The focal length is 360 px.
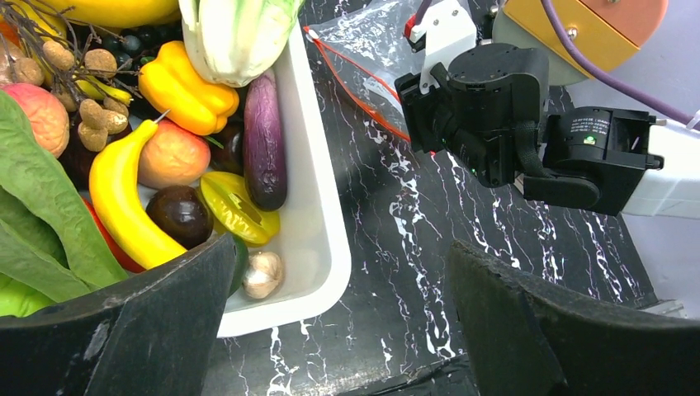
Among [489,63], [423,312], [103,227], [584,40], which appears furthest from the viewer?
[584,40]

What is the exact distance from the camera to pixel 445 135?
1.179 ft

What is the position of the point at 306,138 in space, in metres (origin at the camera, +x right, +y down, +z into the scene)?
(-0.033, -0.056, 0.315)

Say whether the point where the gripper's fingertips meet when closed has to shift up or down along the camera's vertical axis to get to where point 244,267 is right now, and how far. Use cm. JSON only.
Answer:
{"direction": "down", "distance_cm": 4.6}

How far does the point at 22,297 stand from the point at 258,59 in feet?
0.838

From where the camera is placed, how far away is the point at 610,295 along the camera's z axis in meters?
0.615

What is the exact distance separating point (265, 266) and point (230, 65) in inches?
7.50

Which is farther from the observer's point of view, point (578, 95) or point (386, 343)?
point (578, 95)

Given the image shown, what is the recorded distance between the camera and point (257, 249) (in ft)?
1.283

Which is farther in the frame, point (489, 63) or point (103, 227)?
point (103, 227)

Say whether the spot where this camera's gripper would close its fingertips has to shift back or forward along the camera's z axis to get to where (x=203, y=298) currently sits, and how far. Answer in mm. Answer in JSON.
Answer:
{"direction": "back", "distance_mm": 31}

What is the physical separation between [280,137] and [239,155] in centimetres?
5.0

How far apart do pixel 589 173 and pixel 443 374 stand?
0.305 metres

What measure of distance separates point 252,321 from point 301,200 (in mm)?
127

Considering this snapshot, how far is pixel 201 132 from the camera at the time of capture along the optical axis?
34.4cm

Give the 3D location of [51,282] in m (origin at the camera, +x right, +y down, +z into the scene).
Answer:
(-0.201, 0.056, 0.242)

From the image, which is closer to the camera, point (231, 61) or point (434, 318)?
point (231, 61)

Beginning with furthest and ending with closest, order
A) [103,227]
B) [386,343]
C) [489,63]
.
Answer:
[386,343], [103,227], [489,63]

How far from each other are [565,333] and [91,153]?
0.360 meters

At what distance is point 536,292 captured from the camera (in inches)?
3.41

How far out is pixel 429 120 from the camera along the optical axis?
390mm

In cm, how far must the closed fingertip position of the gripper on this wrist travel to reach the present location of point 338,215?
14.8

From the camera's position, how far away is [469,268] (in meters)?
0.123

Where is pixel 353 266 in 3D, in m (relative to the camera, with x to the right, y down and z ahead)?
(0.013, 0.082, 0.445)

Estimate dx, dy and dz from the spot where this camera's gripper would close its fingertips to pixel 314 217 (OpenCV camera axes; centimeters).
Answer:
(-2.4, -0.5, 16.3)

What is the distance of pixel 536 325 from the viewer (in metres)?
0.080

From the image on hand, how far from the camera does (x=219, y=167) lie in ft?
1.255
